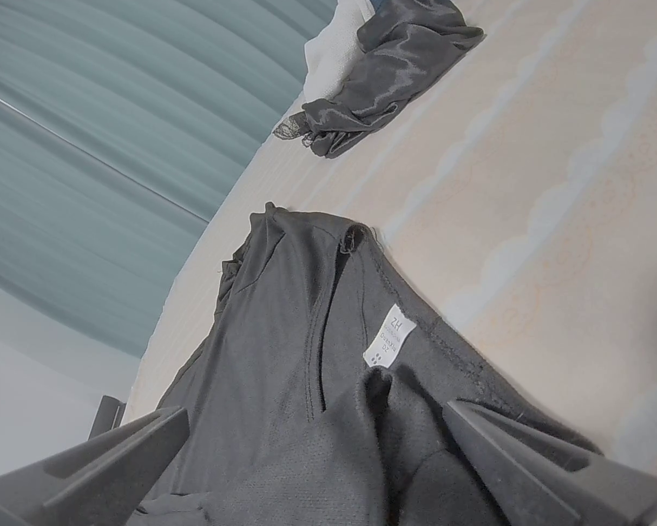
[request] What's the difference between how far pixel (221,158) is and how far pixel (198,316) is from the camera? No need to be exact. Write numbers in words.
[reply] Ninety-eight centimetres
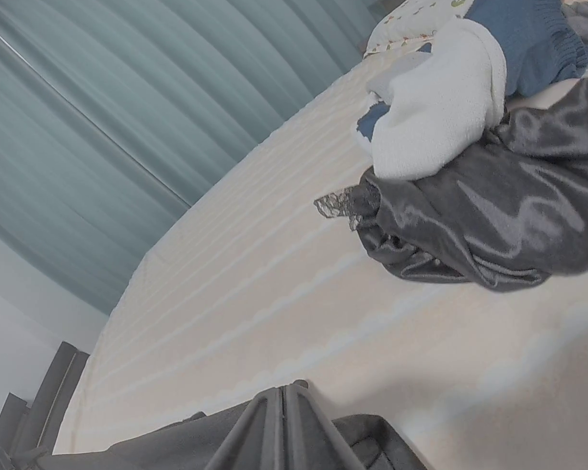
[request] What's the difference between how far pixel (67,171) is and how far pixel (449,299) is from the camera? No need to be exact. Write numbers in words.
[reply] One hundred nine centimetres
